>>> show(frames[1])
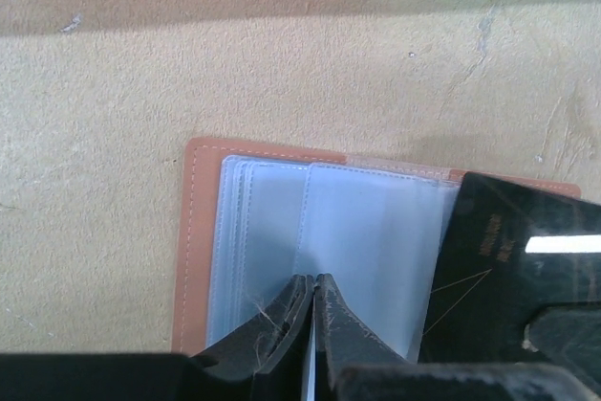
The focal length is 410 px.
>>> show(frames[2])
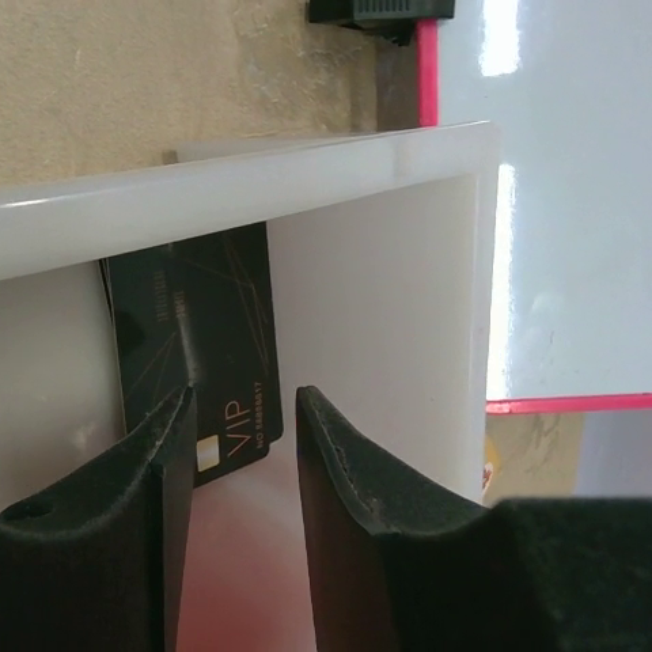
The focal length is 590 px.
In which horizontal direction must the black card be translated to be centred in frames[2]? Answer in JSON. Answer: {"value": "right"}
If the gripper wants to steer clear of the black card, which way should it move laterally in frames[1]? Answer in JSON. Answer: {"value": "left"}
